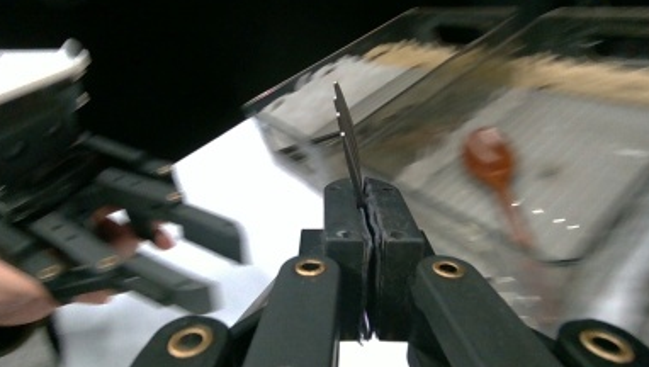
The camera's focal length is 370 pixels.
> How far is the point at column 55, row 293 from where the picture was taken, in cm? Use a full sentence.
The camera sees the point at column 55, row 293 at a depth of 15.9 cm.
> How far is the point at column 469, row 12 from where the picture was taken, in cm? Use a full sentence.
The camera sees the point at column 469, row 12 at a depth of 41.2 cm.
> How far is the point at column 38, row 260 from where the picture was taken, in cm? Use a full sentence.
The camera sees the point at column 38, row 260 at a depth of 16.1 cm.
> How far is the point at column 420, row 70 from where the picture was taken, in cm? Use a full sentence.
The camera sees the point at column 420, row 70 at a depth of 49.5 cm.
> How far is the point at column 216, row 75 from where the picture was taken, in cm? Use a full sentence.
The camera sees the point at column 216, row 75 at a depth of 80.1 cm.
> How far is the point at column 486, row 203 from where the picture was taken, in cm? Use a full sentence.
The camera sees the point at column 486, row 203 at a depth of 28.8 cm.
